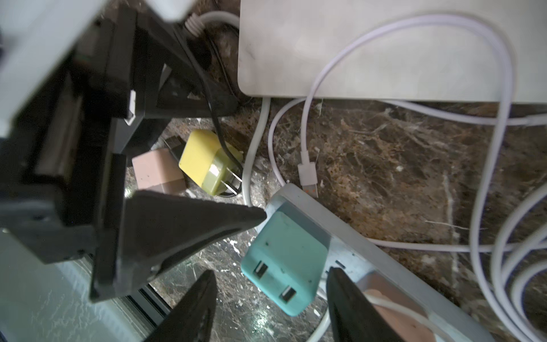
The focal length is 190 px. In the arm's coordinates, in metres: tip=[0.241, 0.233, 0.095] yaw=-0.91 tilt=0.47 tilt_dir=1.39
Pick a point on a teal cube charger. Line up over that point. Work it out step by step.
Teal cube charger: at (285, 257)
Where the gripper would land: (278, 269)
Offset right in the picture ≈ 0.002 m
Offset up in the picture ≈ 0.005 m
Picture right, in the arm's axes = (cos(yaw), sin(yaw)) = (cos(-0.91), sin(-0.91)) = (0.614, -0.790)
Picture up, in the arm's axes = (-sin(yaw), cos(yaw)) = (0.790, 0.614)
Move = offset right × picture right + offset up × picture up = 0.002 × (0.614, -0.790) + 0.005 × (0.790, 0.614) = (0.005, 0.001) m
Target = tip + move = (0.241, 0.233) + (0.005, 0.001) = (0.246, 0.234) m
Distance to move = √(0.005² + 0.001²) = 0.005 m
Lined up to begin with (within 0.02 m)? 0.005 < 0.02, so yes
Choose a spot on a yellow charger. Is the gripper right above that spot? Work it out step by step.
Yellow charger: at (209, 168)
Where the gripper would land: (278, 269)
Offset right in the picture ≈ -0.075 m
Offset up in the picture ≈ 0.044 m
Picture right, in the arm's axes = (cos(yaw), sin(yaw)) = (cos(-0.91), sin(-0.91)) = (0.614, -0.790)
Picture up, in the arm's axes = (-sin(yaw), cos(yaw)) = (0.790, 0.614)
Move = offset right × picture right + offset up × picture up = -0.075 × (0.614, -0.790) + 0.044 × (0.790, 0.614) = (-0.011, 0.086) m
Target = tip + move = (0.241, 0.233) + (-0.011, 0.086) = (0.230, 0.319) m
Distance to move = √((-0.011)² + 0.086²) = 0.087 m
Lined up (within 0.02 m)? 0.087 ≥ 0.02, so no
